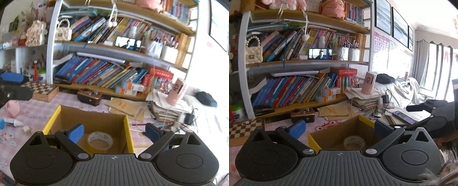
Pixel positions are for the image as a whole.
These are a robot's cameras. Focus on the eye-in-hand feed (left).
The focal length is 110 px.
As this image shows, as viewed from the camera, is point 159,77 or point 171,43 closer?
point 171,43

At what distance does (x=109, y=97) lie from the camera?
712mm

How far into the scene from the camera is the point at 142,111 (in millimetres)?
610

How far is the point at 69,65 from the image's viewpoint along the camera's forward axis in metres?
0.66

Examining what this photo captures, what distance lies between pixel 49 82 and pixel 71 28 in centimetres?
38.5

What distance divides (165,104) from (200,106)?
0.66 m

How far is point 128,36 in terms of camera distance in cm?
57.2

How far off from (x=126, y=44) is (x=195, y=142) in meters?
0.62

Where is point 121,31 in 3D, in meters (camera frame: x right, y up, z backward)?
(0.038, 0.428, -0.575)

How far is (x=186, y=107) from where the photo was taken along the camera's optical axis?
572mm

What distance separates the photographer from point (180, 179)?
33 millimetres

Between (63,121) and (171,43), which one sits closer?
(63,121)

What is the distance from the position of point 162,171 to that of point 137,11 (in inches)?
29.53

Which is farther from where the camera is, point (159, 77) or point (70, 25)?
point (159, 77)

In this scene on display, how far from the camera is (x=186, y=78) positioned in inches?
24.95

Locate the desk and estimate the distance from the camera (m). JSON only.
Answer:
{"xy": [35, 106], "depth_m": 0.456}

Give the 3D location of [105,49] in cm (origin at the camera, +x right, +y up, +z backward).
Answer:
(-6.4, 33.2, -65.9)

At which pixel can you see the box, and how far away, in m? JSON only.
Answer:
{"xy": [91, 118], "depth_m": 0.362}

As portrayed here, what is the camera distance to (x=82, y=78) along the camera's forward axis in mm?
704
